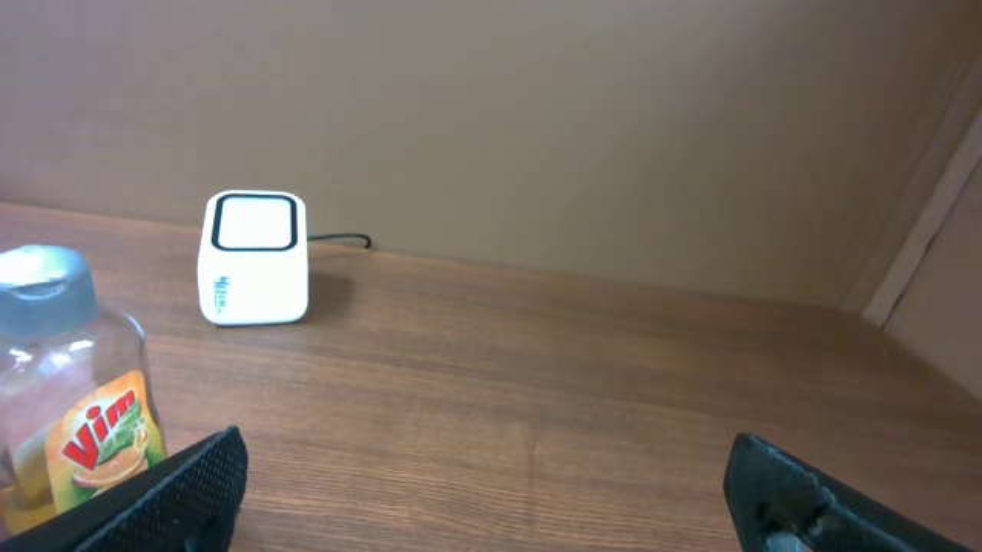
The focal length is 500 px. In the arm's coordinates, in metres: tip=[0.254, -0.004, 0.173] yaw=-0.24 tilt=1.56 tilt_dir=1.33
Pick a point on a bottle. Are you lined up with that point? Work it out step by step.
Bottle: at (69, 400)
Going straight down, the gripper lands: below the picture
Error right in the picture: about -0.155 m
Error up in the picture: about 0.083 m
Picture right, in the arm's axes = (cos(yaw), sin(yaw)) = (cos(-0.24), sin(-0.24)) = (0.971, -0.238)
Picture up, in the arm's axes = (-sin(yaw), cos(yaw)) = (0.238, 0.971)
Move = error right * picture right + error up * picture up = -0.155 * (0.971, -0.238) + 0.083 * (0.238, 0.971) = (-0.131, 0.117) m
New position = tip + move = (0.254, -0.004) + (-0.131, 0.117) = (0.123, 0.113) m
Length of the move = sqrt((-0.131)^2 + 0.117^2) = 0.176 m
Lined up (within 0.02 m)? 0.176 >= 0.02, so no
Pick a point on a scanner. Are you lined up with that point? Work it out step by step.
Scanner: at (258, 256)
Going straight down, the gripper lands: below the picture
Error right in the picture: about -0.186 m
Error up in the picture: about 0.331 m
Picture right, in the arm's axes = (cos(yaw), sin(yaw)) = (cos(-0.24), sin(-0.24)) = (0.971, -0.238)
Picture up, in the arm's axes = (-sin(yaw), cos(yaw)) = (0.238, 0.971)
Move = error right * picture right + error up * picture up = -0.186 * (0.971, -0.238) + 0.331 * (0.238, 0.971) = (-0.102, 0.366) m
New position = tip + move = (0.254, -0.004) + (-0.102, 0.366) = (0.152, 0.362) m
Length of the move = sqrt((-0.102)^2 + 0.366^2) = 0.380 m
Lined up (within 0.02 m)? 0.380 >= 0.02, so no
